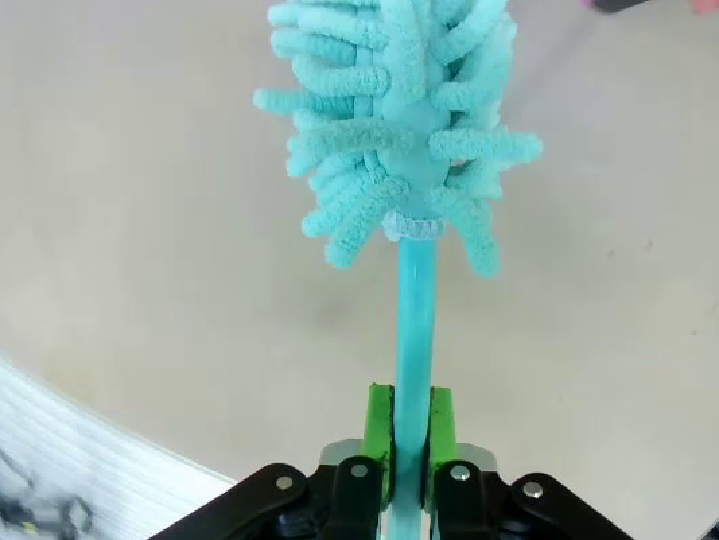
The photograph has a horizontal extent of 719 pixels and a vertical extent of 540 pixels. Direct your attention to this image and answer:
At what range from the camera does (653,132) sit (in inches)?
8.69

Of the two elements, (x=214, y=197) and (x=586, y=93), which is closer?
(x=586, y=93)

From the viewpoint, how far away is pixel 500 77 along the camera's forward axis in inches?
4.20

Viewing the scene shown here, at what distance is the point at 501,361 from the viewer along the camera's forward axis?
0.276 meters

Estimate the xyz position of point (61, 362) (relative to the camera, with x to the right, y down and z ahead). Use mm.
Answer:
(-225, 69, 320)

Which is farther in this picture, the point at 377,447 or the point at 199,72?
the point at 199,72

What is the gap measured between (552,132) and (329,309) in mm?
154

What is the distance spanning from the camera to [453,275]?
261mm

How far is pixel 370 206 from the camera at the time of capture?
110 millimetres

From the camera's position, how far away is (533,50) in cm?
21.6

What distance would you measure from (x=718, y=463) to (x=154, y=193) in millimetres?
443

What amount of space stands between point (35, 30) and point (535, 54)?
29.6 centimetres

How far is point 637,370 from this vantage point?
26.9 centimetres

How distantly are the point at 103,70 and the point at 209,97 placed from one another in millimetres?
73

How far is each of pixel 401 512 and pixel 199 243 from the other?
0.199 meters

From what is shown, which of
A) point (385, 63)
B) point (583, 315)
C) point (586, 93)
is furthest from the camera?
point (583, 315)

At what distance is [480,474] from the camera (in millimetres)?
102

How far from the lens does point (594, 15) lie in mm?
205

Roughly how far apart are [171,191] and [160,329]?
9.1 centimetres

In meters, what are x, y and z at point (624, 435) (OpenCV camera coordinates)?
(0.178, 0.112, 0.287)

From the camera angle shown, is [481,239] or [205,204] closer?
[481,239]

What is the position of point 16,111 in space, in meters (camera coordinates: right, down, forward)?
(-0.226, -0.105, 0.257)

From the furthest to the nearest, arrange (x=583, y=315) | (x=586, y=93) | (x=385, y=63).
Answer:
(x=583, y=315) → (x=586, y=93) → (x=385, y=63)
